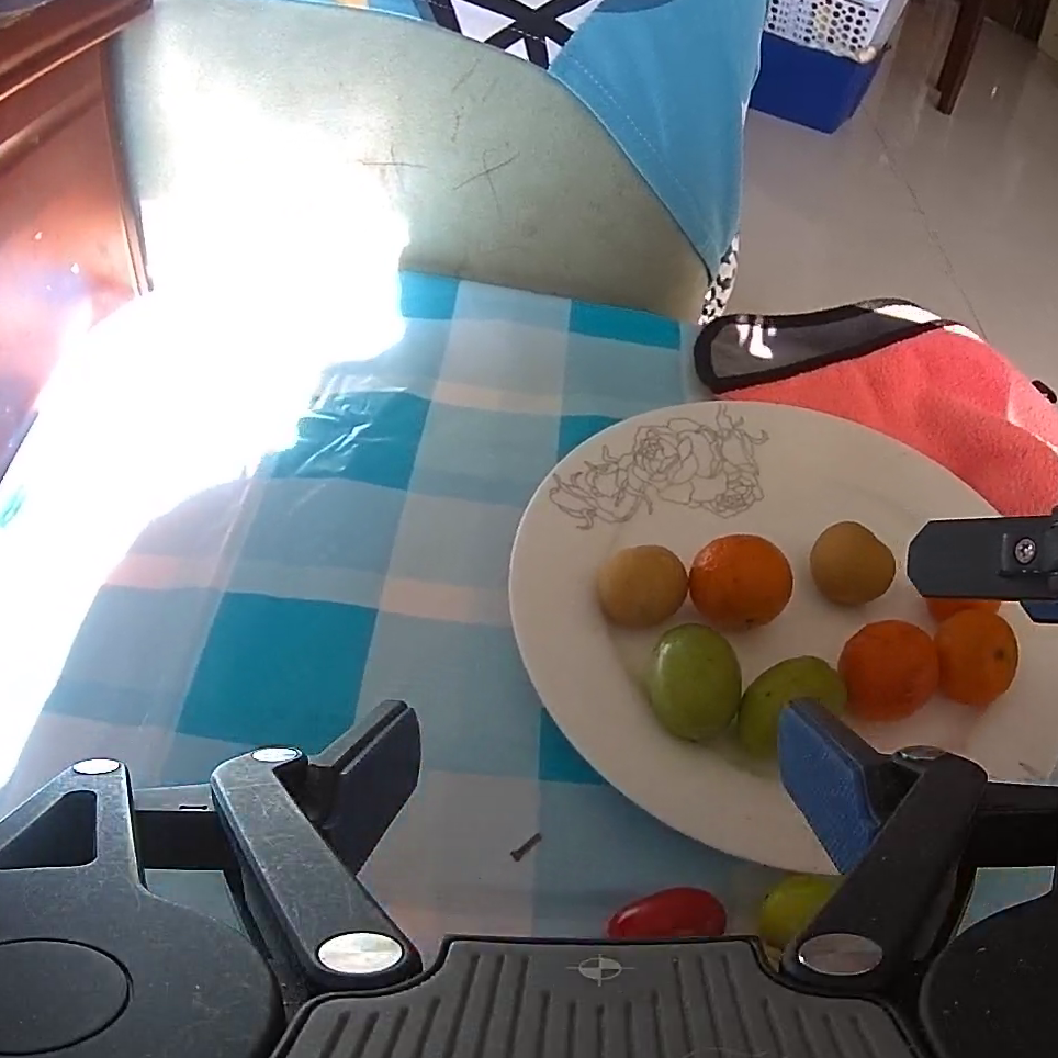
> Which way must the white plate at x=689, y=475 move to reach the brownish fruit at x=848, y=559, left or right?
right
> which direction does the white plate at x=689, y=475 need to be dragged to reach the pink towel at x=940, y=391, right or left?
right
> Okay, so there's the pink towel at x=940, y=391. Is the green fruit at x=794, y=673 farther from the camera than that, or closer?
closer
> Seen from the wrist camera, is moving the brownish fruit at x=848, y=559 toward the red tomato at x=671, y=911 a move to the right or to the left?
left
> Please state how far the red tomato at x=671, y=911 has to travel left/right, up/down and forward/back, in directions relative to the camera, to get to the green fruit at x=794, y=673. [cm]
4 to the right, 6 up and 4 forward
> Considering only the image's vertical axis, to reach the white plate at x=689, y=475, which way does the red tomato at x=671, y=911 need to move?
up
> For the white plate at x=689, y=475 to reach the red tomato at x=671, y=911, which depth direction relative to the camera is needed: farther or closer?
closer
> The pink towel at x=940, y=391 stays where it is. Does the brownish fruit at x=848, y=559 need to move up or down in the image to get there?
up
